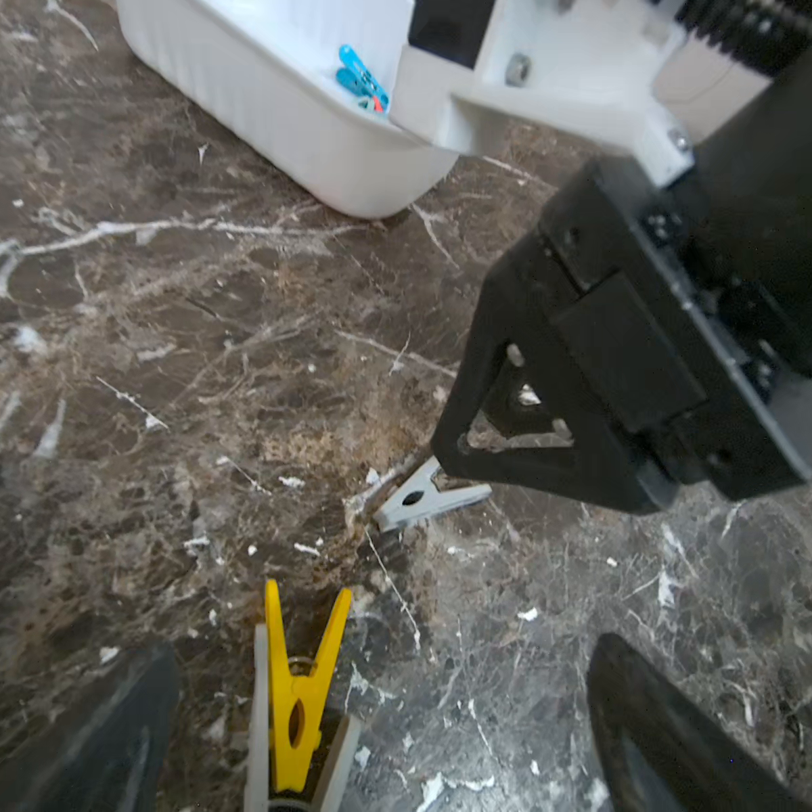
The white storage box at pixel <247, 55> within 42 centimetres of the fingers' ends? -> yes
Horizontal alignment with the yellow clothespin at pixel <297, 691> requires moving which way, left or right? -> Left, no doubt.
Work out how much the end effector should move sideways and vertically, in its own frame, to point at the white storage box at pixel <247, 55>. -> To line the gripper up with the white storage box at pixel <247, 55> in its own frame, it should move 7 centimetres to the left and 13 centimetres up.
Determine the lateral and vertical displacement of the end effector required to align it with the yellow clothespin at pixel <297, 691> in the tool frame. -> It's 3 centimetres to the left and 5 centimetres down.
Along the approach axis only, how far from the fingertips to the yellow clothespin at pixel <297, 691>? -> 3 centimetres along the approach axis.
